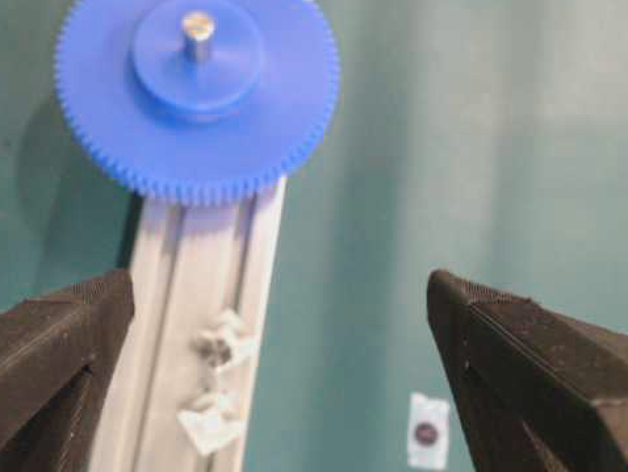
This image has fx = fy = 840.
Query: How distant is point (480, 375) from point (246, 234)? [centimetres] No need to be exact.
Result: 24 centimetres.
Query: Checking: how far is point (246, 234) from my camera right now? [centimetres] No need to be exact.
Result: 37 centimetres.
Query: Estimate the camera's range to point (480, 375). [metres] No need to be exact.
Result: 0.14 metres.
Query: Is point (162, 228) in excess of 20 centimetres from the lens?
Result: Yes.
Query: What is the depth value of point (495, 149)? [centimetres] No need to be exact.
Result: 43 centimetres.
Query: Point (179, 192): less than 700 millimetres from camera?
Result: Yes.
